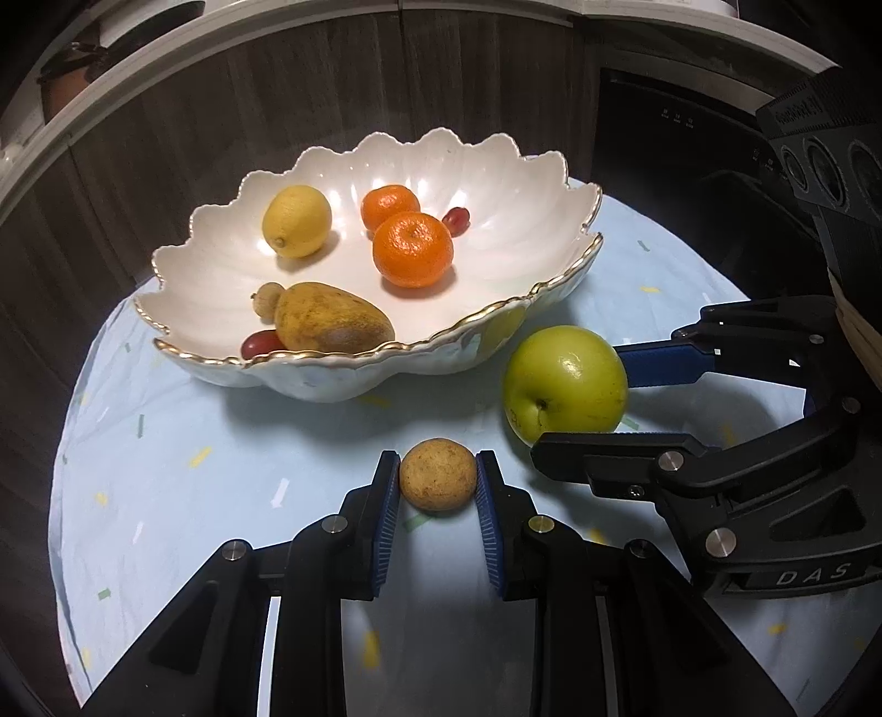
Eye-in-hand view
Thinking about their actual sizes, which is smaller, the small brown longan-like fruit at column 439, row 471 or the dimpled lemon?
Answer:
small brown longan-like fruit
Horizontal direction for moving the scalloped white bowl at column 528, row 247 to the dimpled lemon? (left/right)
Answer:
left
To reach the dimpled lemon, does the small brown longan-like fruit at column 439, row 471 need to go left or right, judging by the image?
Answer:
left
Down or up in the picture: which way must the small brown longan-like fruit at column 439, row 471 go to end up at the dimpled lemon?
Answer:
up
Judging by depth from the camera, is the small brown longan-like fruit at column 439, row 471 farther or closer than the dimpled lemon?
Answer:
closer
